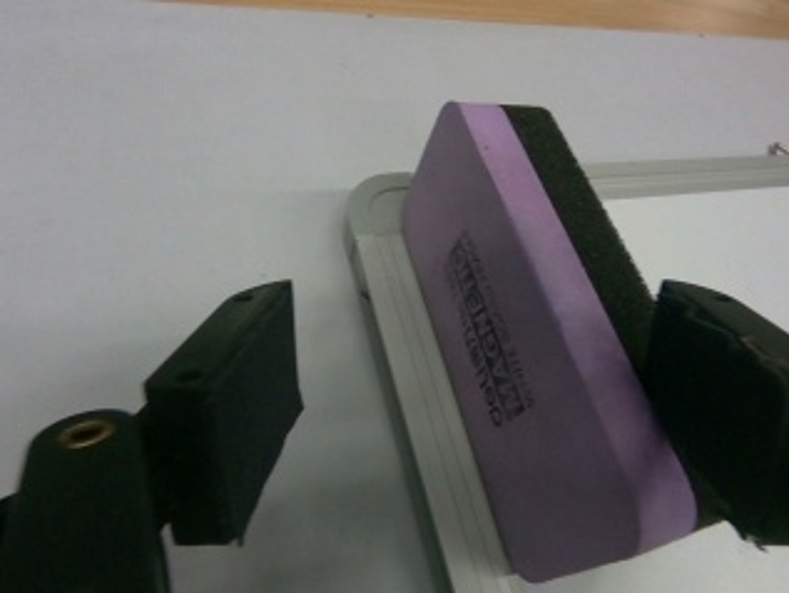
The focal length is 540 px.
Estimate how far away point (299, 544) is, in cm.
12.8
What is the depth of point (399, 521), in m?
0.135
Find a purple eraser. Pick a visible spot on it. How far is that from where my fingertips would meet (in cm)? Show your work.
Where the fingertips would meet: pixel (472, 330), depth ≈ 11.2 cm
Purple eraser: pixel (586, 482), depth ≈ 9.8 cm
Forward = object depth - fingertip depth = 9.8 - 11.2 = -1.4 cm
Right of the fingertips ≈ 2.0 cm
Down from the fingertips ≈ 2.7 cm
Total distance = sqrt(forward^2 + right^2 + down^2) = sqrt((-1.4)^2 + 2.0^2 + 2.7^2) = 3.6 cm
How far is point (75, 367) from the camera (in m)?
0.138
